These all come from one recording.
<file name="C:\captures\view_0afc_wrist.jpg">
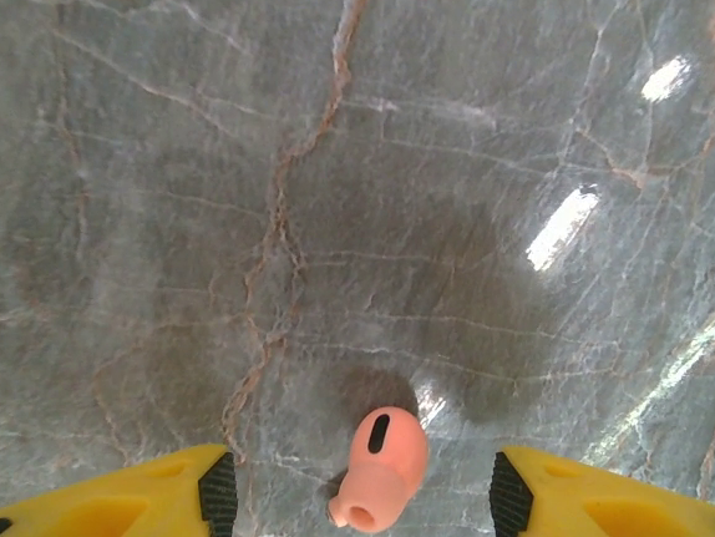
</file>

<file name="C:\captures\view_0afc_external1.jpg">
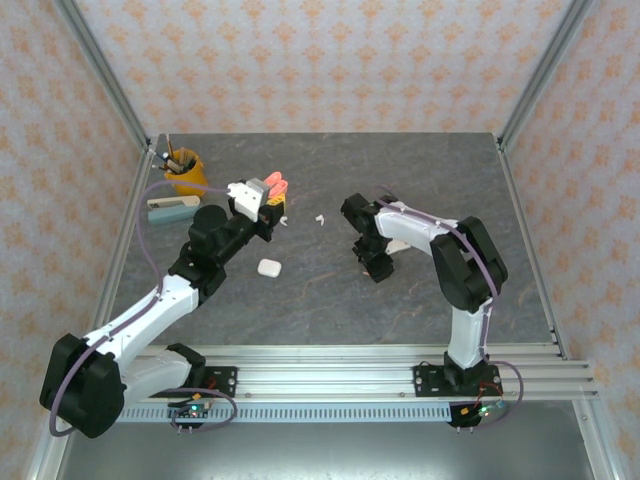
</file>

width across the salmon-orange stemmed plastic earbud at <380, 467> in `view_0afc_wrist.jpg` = 1.5 centimetres.
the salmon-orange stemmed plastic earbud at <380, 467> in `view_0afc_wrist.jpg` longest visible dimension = 2.6 centimetres.
